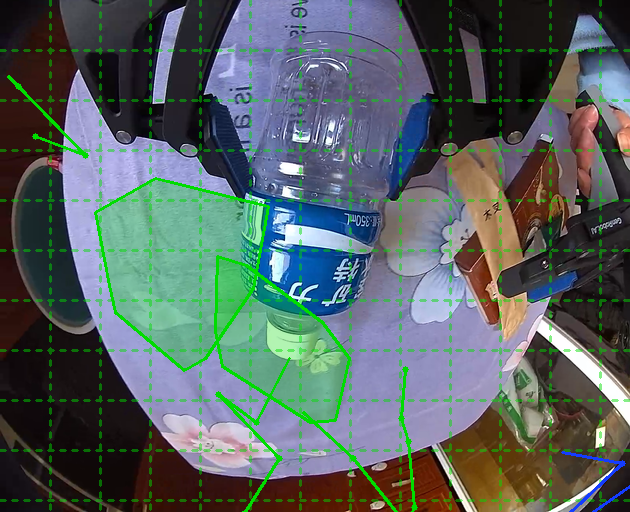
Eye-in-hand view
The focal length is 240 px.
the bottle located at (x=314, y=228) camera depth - 9.0 centimetres
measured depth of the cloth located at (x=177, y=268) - 14.2 centimetres
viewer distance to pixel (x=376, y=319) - 18.4 centimetres
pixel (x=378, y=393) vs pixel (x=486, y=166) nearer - pixel (x=486, y=166)
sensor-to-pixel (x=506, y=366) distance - 28.8 centimetres
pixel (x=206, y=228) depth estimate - 13.7 centimetres
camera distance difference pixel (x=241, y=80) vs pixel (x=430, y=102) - 5.0 centimetres
